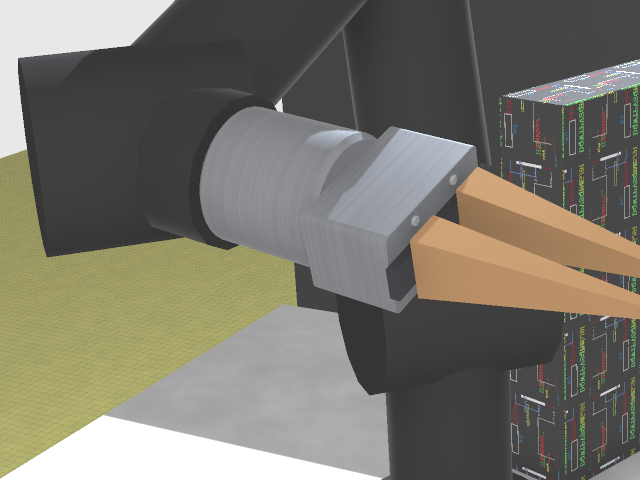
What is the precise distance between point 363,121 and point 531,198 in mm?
238

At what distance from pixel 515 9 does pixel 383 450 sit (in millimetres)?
423

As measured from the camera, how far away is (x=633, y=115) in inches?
36.86

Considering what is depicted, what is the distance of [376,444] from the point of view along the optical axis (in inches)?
41.97

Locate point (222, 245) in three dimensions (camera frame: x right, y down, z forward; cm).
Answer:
(-5.0, 0.3, 68.4)

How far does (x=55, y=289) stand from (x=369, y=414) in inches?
132.03

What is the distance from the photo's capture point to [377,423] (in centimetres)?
110.2

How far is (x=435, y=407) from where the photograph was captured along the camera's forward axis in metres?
0.827

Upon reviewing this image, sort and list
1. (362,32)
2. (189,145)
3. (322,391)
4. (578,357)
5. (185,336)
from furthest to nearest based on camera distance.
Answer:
(185,336) > (322,391) > (578,357) > (362,32) > (189,145)

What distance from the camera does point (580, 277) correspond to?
564 millimetres

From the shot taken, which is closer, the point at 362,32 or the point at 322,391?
the point at 362,32

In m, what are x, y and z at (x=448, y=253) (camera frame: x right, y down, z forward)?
(0.056, 0.006, 0.581)

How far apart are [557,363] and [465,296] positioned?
1.232 feet

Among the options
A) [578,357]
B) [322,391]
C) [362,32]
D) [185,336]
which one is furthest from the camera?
[185,336]

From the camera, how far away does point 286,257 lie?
647mm

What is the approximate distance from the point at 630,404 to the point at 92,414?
2.555 metres

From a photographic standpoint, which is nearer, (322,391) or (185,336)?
(322,391)

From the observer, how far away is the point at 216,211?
651 mm

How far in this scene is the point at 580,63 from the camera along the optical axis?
46.63 inches

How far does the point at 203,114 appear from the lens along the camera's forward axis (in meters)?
0.656

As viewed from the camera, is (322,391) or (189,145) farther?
(322,391)

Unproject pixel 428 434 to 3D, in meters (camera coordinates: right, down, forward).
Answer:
(0.068, 0.122, 0.835)

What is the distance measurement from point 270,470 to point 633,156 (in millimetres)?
366
